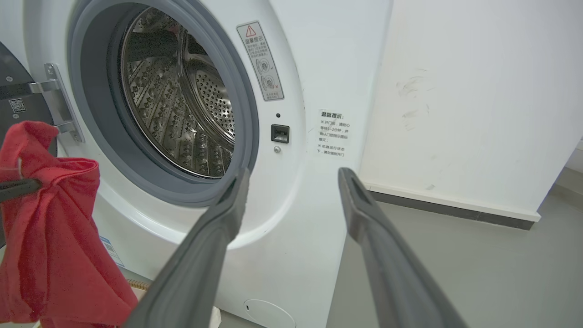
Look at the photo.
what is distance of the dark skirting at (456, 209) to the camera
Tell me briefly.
83.1 cm.
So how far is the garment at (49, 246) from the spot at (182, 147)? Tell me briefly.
They're about 51.5 cm apart.
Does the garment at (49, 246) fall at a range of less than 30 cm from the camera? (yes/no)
Yes
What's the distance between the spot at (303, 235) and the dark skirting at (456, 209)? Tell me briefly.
It comes to 80.7 cm.
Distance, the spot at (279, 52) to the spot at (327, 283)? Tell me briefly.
Best guess: 33.4 cm.
